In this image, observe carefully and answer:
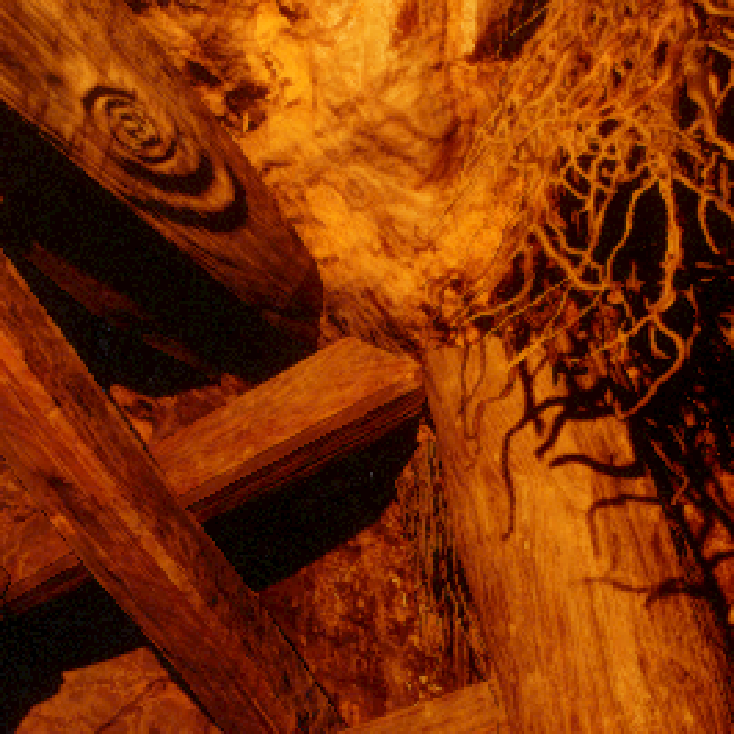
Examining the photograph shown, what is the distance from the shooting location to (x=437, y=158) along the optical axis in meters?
1.44

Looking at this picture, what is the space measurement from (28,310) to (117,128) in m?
0.46

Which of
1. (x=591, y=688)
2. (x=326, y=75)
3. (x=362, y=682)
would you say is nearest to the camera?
(x=591, y=688)

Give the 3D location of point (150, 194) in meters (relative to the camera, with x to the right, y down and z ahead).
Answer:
(-0.34, -0.25, 1.52)

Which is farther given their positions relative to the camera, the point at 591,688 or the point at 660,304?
the point at 591,688

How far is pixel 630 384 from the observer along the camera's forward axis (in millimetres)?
1475

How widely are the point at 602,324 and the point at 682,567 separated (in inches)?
14.8

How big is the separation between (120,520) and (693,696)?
3.48 feet

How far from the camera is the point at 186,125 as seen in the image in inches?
58.3

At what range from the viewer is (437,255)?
1.49 metres

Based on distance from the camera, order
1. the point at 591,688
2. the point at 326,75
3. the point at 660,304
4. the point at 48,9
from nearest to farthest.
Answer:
the point at 660,304
the point at 591,688
the point at 48,9
the point at 326,75

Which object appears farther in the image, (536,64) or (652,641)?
(536,64)

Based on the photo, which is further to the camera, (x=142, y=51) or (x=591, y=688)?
(x=142, y=51)

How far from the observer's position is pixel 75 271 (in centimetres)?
180

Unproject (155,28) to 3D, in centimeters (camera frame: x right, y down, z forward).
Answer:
(-32, -49, 151)

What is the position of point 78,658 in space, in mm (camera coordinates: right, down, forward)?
(-821, 833, 2408)

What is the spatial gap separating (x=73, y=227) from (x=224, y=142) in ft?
1.16

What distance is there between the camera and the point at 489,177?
1.46 meters

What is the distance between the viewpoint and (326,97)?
4.72 ft

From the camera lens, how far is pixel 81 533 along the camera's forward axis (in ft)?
5.49

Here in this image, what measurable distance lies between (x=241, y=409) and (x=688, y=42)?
1.02 m

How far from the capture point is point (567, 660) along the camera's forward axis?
115 cm

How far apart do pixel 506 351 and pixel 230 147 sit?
60 centimetres
